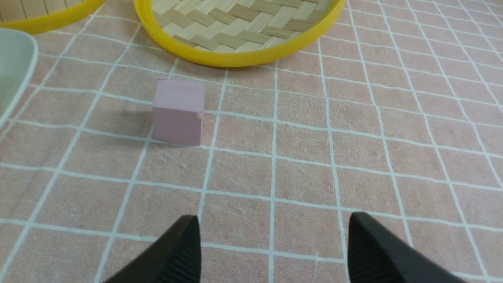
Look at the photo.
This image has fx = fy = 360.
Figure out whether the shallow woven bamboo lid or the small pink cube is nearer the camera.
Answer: The small pink cube, by the look of it.
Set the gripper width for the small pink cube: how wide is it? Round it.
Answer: About 3 centimeters, judging by the image.
